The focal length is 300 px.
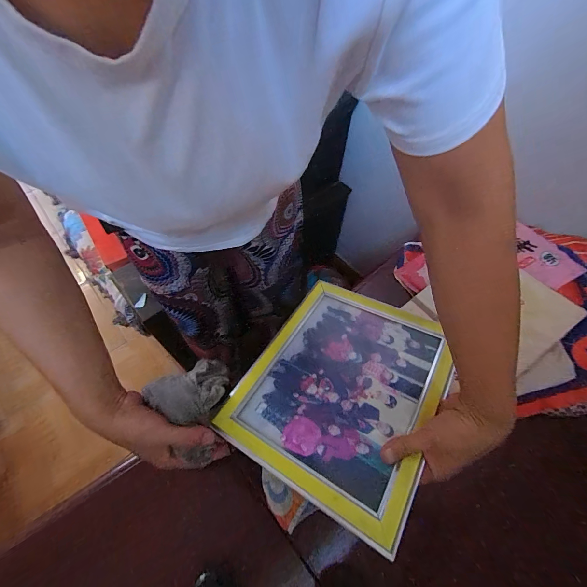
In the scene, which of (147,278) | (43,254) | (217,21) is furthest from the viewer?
(147,278)

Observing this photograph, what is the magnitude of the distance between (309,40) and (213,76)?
0.065m

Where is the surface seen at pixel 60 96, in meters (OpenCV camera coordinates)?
(-0.137, -0.115, 0.175)

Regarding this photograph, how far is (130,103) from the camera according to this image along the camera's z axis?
7.13 inches

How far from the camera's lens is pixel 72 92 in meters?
0.172

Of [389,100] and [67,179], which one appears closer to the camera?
[389,100]

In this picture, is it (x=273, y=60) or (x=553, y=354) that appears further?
(x=553, y=354)

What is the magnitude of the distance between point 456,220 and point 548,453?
2.029ft

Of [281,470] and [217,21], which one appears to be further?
[281,470]

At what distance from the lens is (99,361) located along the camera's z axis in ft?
1.146

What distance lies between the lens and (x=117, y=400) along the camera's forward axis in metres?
0.342

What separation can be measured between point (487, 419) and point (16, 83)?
0.446m

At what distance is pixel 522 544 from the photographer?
1.862ft

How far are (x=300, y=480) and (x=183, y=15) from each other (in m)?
0.406

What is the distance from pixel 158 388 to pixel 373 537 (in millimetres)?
287

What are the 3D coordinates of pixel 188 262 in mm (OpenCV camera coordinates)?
(-191, -55, 540)

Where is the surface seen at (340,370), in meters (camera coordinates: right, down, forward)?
(0.067, 0.110, 0.425)

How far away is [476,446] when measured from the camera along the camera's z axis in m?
0.306

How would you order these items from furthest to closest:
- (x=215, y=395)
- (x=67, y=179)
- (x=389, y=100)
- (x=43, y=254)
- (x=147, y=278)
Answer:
(x=147, y=278), (x=215, y=395), (x=43, y=254), (x=67, y=179), (x=389, y=100)

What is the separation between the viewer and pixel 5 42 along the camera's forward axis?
15.2cm

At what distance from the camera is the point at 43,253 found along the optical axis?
326 millimetres

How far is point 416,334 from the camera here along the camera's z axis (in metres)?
0.449

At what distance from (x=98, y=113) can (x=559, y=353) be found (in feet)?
2.084
